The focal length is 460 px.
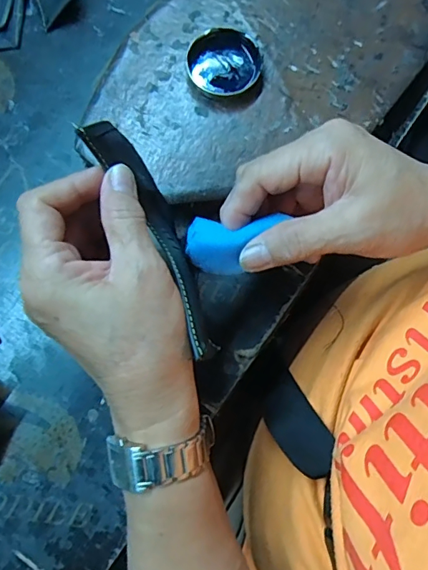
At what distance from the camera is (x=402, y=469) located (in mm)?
190

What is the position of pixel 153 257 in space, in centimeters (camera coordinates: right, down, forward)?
(-2.9, -1.3, 21.7)

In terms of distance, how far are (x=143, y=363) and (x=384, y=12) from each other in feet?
0.99

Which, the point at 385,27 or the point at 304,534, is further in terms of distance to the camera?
the point at 385,27

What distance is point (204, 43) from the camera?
0.31m

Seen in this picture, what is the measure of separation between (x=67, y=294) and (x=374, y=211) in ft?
0.48

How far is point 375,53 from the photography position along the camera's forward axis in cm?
31.9

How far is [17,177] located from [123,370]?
7.41 inches

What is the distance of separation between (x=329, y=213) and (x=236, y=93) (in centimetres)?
13.5

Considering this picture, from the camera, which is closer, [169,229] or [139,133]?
[169,229]

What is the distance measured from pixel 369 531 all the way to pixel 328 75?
27.9 cm

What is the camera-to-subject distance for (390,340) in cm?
26.0

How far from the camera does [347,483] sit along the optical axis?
211 millimetres

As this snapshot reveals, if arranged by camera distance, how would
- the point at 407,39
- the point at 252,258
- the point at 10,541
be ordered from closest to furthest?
the point at 252,258 < the point at 10,541 < the point at 407,39

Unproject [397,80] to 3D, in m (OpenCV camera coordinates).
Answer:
(0.126, -0.141, 0.315)

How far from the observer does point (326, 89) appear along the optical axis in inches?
12.41

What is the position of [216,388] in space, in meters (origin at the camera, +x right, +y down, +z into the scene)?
(0.001, 0.065, 0.291)

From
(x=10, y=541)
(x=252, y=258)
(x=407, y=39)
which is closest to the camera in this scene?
(x=252, y=258)

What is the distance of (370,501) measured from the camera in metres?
0.20

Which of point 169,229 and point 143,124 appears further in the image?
point 143,124

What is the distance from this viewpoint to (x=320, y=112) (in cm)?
31.1

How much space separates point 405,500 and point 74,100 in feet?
1.06

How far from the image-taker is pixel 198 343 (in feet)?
0.72
